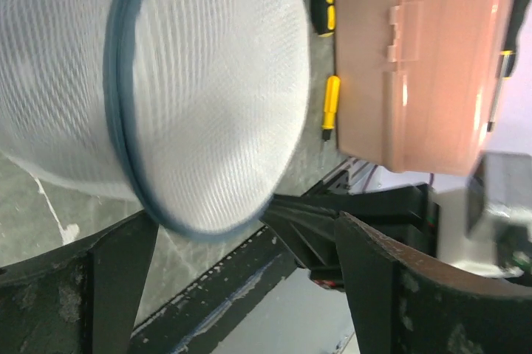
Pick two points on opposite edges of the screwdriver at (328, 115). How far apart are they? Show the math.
Real size ≈ 10.7 cm
Endpoints: (325, 143), (334, 75)
Size in the image = √((334 − 325)² + (143 − 75)²) = 69 px
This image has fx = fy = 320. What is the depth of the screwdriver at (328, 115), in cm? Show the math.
Distance from the camera = focal length × real size / size in the image = 320 × 10.7 / 69 = 49.6 cm
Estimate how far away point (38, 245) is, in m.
0.237
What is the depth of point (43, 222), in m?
0.236
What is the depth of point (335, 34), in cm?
47.8
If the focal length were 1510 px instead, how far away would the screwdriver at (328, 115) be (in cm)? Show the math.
Distance from the camera = focal length × real size / size in the image = 1510 × 10.7 / 69 = 234.2 cm
